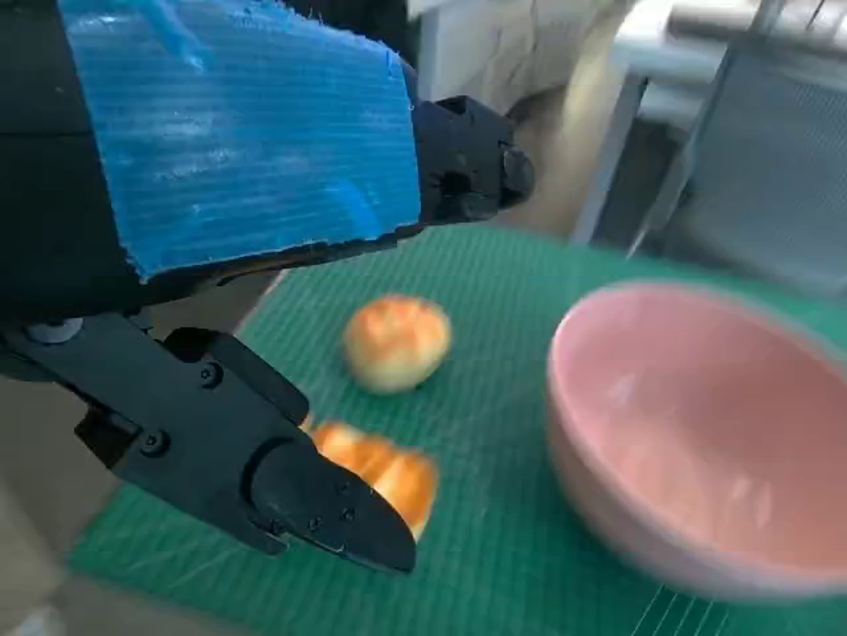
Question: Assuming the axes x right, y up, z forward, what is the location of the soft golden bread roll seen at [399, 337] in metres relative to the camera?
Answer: (-0.016, -0.011, 0.360)

